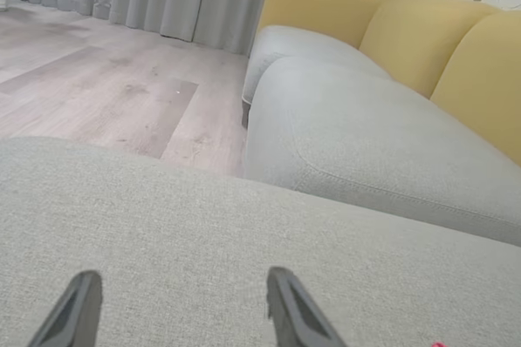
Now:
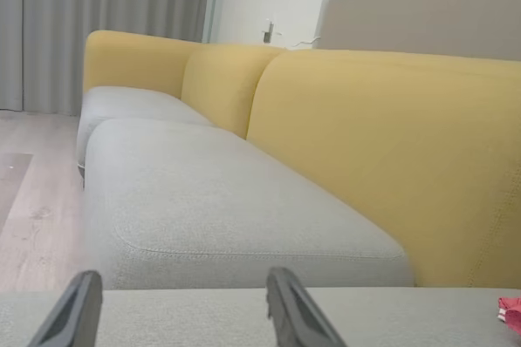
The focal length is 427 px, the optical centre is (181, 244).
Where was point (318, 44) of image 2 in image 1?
out of view
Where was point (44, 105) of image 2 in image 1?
[214, 39]
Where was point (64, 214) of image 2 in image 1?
[222, 143]
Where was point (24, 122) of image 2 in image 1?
[192, 53]
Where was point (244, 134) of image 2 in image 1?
[428, 94]
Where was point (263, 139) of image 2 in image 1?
[449, 102]
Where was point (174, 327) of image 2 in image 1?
[371, 227]
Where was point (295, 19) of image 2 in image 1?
out of view
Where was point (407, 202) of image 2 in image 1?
out of view
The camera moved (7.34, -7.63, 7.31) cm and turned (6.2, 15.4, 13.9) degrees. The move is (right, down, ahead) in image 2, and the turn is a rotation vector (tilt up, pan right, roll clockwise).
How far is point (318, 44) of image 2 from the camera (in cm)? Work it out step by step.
Same point in image 1: out of view, so can't triangulate
Depth by eye ≈ 182.8 cm
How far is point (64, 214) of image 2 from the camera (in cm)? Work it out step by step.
Same point in image 1: (222, 143)
Lens distortion: small
Corrected for the turn = (222, 143) rotated by (-6.2, -15.4, -13.9) degrees = (88, 196)
Parallax in x = 88 − 64 = 24 px
Pixels from centre = 88 − 181 = -93 px
Depth = (focal length × move right − pixels from centre × move ahead) ÷ parallax = (427 × 7.34 − (-93) × 7.31) ÷ 24 = (3134.18 − (-679.83)) ÷ 24 = 3814.01 ÷ 24 = 158.9 cm
